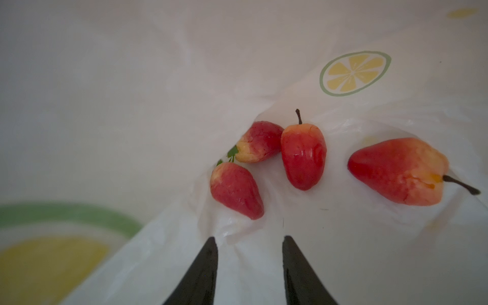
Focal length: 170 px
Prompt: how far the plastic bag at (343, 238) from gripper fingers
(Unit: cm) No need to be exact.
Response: 12 centimeters

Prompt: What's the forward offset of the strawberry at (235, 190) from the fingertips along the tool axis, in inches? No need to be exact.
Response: 3 inches

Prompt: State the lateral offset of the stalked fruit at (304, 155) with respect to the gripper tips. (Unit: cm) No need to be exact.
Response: right: 6 centimeters

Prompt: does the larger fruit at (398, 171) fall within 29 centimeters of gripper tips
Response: yes

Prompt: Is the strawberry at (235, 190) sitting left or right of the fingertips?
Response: left

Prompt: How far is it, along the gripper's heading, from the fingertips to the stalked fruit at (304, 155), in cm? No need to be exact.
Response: 10 centimeters

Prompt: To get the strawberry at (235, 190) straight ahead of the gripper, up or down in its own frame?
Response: down

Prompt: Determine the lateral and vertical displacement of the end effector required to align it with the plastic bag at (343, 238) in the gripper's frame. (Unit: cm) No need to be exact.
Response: right: 9 centimeters and down: 6 centimeters

